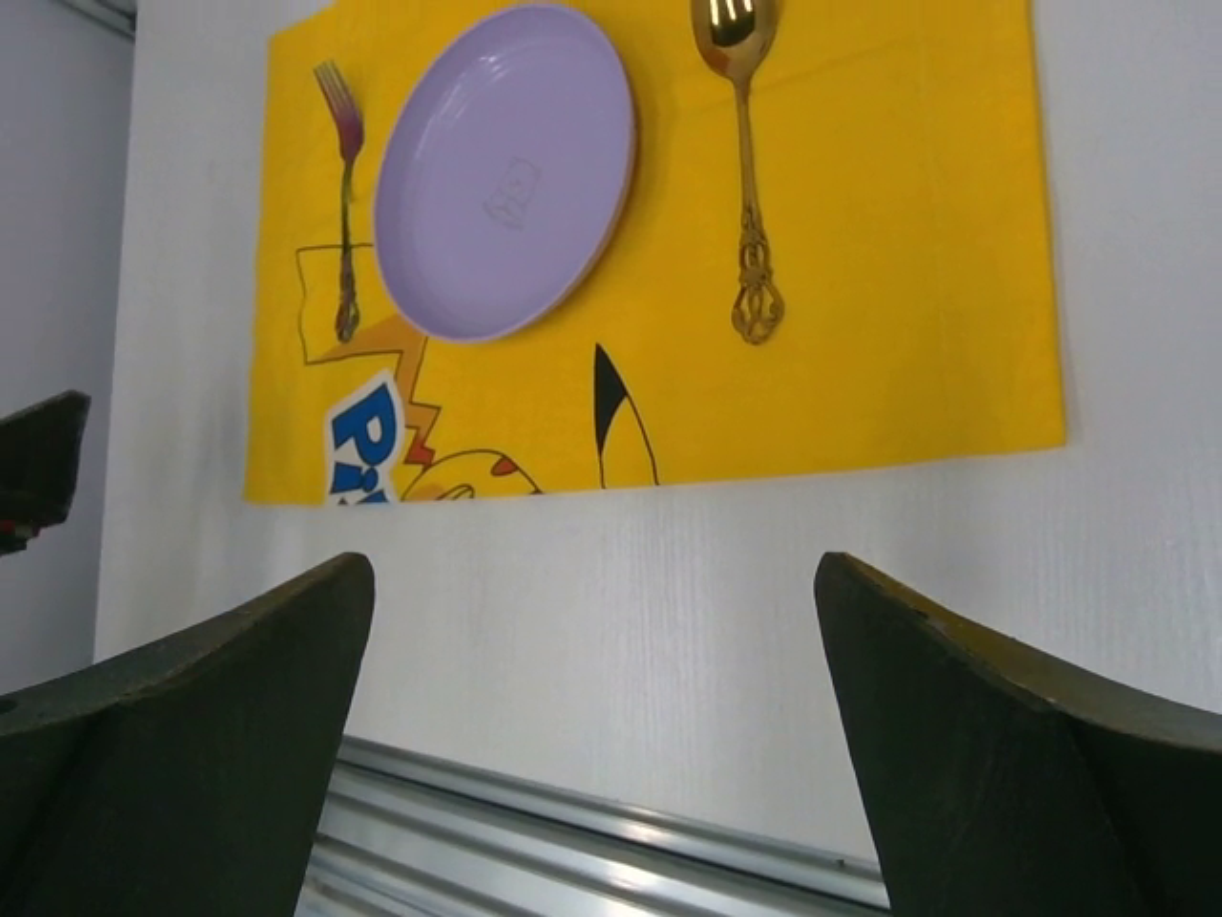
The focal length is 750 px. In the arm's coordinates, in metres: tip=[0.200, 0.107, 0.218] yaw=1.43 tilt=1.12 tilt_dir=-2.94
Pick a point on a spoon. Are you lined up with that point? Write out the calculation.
Spoon: pixel (732, 48)
Spot straight below the gripper: (869, 569)
Gap right in the picture ~ -0.050 m
Gap up in the picture ~ 0.252 m
Picture right, in the arm's axes = (cos(yaw), sin(yaw)) = (cos(1.43), sin(1.43)) = (0.140, 0.990)
Picture up, in the arm's axes = (-sin(yaw), cos(yaw)) = (-0.990, 0.140)
Move = gap right * picture right + gap up * picture up = -0.050 * (0.140, 0.990) + 0.252 * (-0.990, 0.140) = (-0.256, -0.014) m
Target = tip + move = (0.200, 0.107) + (-0.256, -0.014) = (-0.056, 0.093) m
Distance to move = sqrt((-0.256)**2 + (-0.014)**2) = 0.256 m
Lined up (within 0.02 m)? 0.256 >= 0.02, so no
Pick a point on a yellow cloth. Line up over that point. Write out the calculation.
Yellow cloth: pixel (898, 106)
Spot straight below the gripper: (869, 569)
Gap right in the picture ~ 0.023 m
Gap up in the picture ~ 0.203 m
Picture right, in the arm's axes = (cos(yaw), sin(yaw)) = (cos(1.43), sin(1.43)) = (0.140, 0.990)
Picture up, in the arm's axes = (-sin(yaw), cos(yaw)) = (-0.990, 0.140)
Move = gap right * picture right + gap up * picture up = 0.023 * (0.140, 0.990) + 0.203 * (-0.990, 0.140) = (-0.198, 0.051) m
Target = tip + move = (0.200, 0.107) + (-0.198, 0.051) = (0.002, 0.158) m
Distance to move = sqrt((-0.198)**2 + 0.051**2) = 0.204 m
Lined up already (within 0.02 m)? 0.204 >= 0.02, so no
